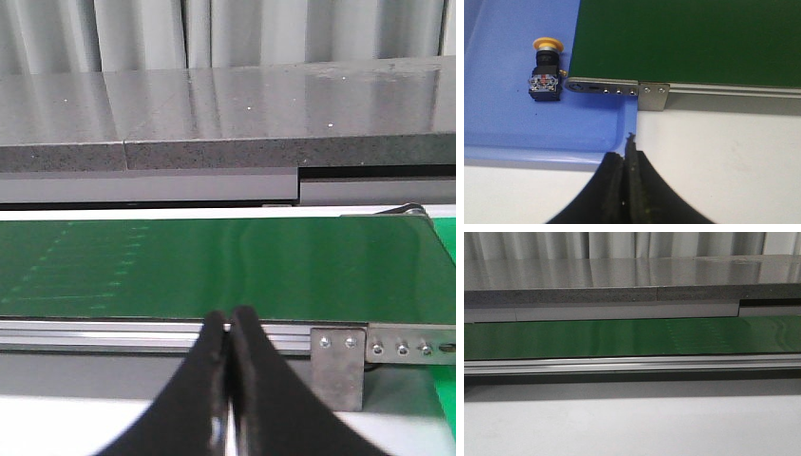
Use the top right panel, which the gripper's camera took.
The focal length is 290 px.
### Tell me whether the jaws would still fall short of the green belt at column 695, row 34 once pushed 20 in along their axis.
No.

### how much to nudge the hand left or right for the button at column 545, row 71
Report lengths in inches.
Left by 3.6 in.

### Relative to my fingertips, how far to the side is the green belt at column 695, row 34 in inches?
Right by 3.3 in.

